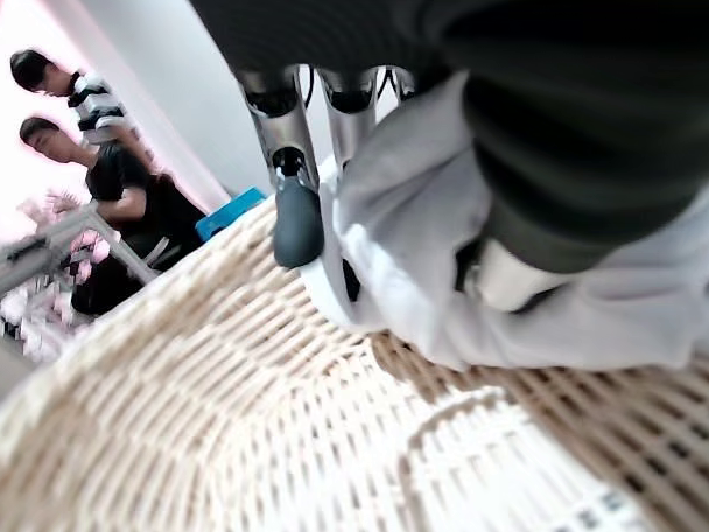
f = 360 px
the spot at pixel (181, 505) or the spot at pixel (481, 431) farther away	The spot at pixel (181, 505).
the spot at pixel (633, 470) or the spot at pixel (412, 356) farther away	The spot at pixel (412, 356).
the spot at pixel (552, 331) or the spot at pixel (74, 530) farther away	The spot at pixel (74, 530).
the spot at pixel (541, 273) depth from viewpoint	0.078 metres.
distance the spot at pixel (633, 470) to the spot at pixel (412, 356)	0.087 metres.
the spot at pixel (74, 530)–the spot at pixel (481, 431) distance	0.164 metres.
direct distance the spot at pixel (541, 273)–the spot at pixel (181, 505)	0.178 metres.
